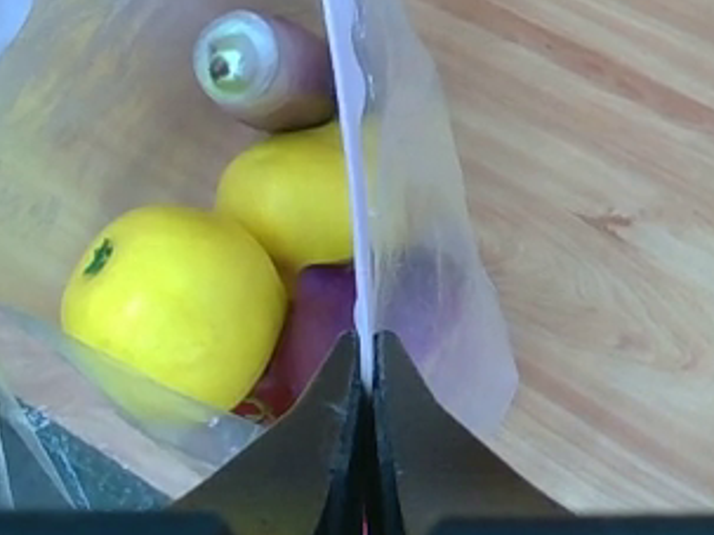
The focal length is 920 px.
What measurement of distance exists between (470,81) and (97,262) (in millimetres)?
198

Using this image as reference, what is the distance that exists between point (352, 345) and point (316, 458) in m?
0.04

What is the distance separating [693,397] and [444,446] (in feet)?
1.05

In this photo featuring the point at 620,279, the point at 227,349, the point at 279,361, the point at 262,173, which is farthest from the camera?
the point at 620,279

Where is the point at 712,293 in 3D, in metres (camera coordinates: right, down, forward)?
(0.155, 0.011, 0.393)

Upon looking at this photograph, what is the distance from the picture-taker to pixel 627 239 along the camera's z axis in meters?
0.40

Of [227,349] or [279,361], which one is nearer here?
[227,349]

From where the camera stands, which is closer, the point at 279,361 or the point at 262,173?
the point at 279,361

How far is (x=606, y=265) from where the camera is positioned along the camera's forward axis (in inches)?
15.79

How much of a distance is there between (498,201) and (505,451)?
0.11 m

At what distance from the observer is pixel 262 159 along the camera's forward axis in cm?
36.4

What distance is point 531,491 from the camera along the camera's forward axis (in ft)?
0.28

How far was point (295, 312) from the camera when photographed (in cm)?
33.8

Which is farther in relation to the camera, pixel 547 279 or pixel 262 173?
pixel 547 279

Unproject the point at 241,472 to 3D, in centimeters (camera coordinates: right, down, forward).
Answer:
(-1.1, 2.0, 9.1)

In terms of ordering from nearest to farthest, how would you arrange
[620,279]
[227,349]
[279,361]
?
[227,349]
[279,361]
[620,279]

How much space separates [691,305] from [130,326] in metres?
0.24

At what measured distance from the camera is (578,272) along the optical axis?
40.2cm

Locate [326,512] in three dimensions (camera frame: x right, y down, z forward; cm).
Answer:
(-0.3, 2.1, 8.0)

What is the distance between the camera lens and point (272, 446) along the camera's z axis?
98 millimetres

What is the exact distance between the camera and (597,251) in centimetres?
40.3

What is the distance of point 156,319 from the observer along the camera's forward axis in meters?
0.30

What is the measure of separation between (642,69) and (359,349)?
0.33m
